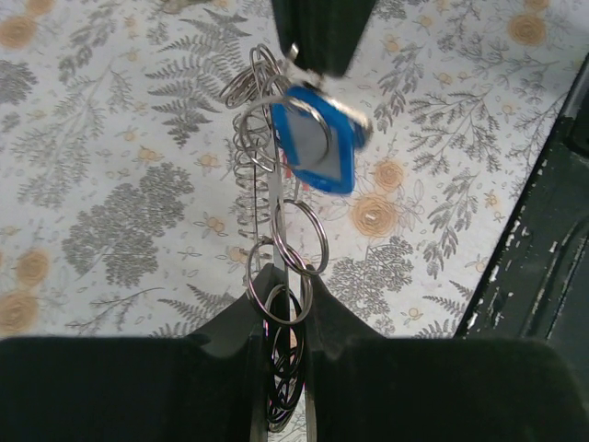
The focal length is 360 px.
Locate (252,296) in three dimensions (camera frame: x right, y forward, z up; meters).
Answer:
(-0.013, 0.105, -0.020)

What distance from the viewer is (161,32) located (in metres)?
0.368

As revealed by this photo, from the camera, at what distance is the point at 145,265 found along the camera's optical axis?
31.6cm

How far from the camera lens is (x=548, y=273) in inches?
12.30

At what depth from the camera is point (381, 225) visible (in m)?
0.324

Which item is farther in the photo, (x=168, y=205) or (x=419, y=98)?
(x=419, y=98)

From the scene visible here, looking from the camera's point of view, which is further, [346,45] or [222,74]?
[222,74]

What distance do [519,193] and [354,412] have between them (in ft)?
1.172

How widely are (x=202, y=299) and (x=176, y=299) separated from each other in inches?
0.92

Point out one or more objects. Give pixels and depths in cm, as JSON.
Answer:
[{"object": "blue-headed key", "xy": [317, 138], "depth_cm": 9.7}]

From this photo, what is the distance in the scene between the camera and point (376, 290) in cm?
31.1

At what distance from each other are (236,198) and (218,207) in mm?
19

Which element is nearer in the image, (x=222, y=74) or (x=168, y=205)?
(x=168, y=205)

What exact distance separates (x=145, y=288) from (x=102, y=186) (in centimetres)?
10.6

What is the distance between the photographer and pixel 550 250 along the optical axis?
31.7 centimetres

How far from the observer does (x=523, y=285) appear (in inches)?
12.23

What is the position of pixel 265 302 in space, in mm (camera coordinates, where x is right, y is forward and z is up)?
(-9, 103, -22)

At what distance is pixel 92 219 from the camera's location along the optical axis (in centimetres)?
32.5
